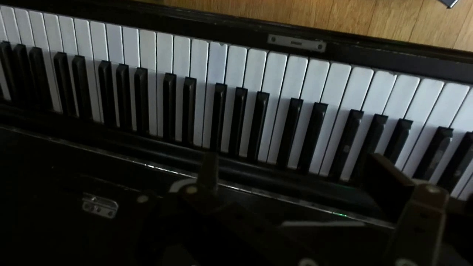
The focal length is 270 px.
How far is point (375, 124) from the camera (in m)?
0.31
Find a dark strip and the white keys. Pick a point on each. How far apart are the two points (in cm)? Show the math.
Dark strip: at (173, 154), depth: about 37.5 cm
White keys: at (255, 66), depth: about 32.1 cm
Offset across the image: about 15.4 cm
Depth offset = 37.5 - 32.1 = 5.4 cm
Straight-line distance = sqrt(offset across the image^2 + depth offset^2) = sqrt(15.4^2 + 5.4^2) = 16.3 cm
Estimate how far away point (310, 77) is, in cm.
31.1
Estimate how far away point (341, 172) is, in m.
0.35
